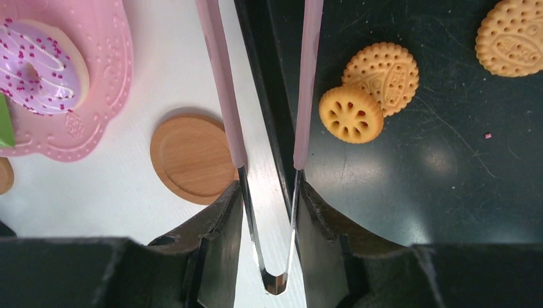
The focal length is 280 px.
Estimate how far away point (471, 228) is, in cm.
22.9
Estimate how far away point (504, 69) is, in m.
0.163
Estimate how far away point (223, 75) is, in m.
0.111
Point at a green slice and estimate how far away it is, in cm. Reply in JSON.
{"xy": [6, 128], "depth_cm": 24.6}
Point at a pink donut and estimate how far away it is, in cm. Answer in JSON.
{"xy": [44, 73], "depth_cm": 19.5}
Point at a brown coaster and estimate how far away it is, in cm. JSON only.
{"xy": [191, 160], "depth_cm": 24.2}
